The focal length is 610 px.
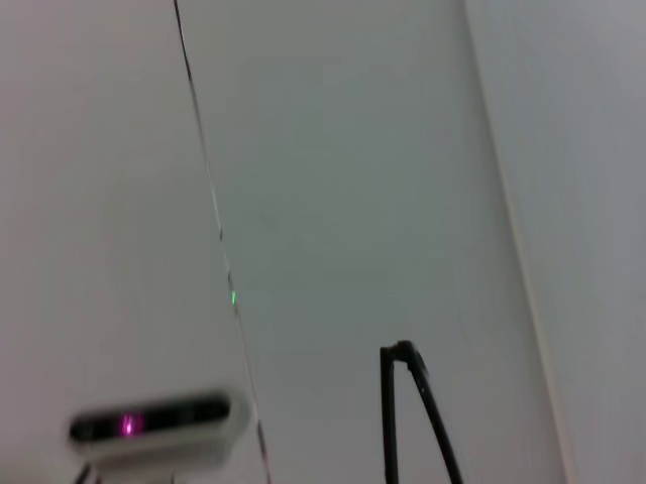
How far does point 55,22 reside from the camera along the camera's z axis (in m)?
0.768

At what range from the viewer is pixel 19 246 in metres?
0.733

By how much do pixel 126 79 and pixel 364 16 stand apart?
32.5cm

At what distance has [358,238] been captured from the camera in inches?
31.93

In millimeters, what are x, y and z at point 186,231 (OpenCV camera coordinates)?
(-181, -15, 769)

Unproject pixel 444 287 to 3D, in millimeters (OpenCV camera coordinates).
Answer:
(156, 60, 829)

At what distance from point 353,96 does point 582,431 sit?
1.742ft

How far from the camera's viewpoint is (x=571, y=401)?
0.809 meters

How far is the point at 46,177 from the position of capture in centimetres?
74.5

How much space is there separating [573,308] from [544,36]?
13.26 inches

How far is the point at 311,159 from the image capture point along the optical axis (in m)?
0.807

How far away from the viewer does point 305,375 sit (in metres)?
0.784

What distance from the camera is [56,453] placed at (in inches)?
28.44

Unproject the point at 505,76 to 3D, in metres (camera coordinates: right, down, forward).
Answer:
(0.234, -0.224, 0.823)

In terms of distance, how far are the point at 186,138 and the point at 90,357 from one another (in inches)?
11.51

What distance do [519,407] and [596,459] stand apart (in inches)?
4.30

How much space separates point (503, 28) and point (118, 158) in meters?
0.520

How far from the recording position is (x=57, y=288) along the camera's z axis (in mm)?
736
